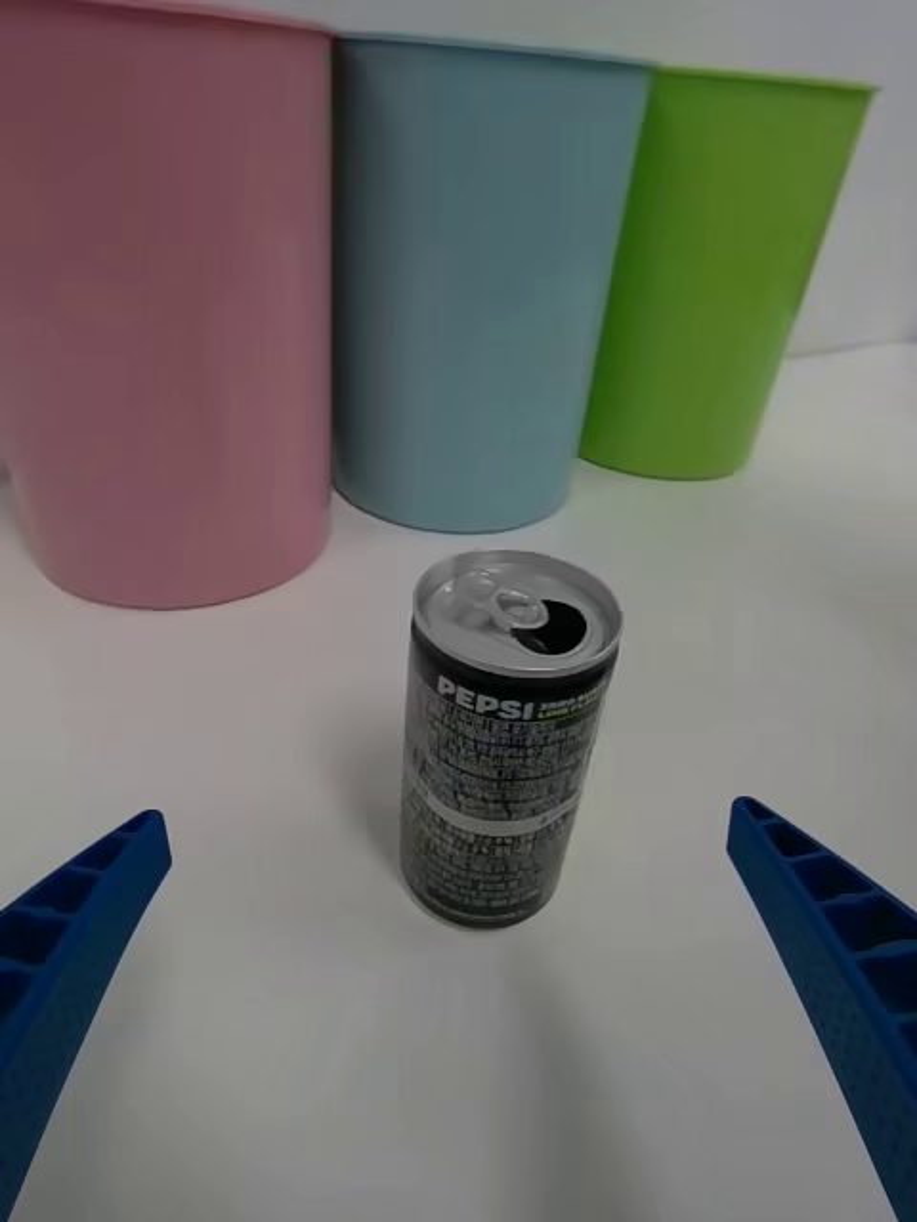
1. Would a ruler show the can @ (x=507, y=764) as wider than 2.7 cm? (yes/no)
yes
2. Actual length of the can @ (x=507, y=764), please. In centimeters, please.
11.2 cm
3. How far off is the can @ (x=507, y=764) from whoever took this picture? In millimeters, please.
183 mm
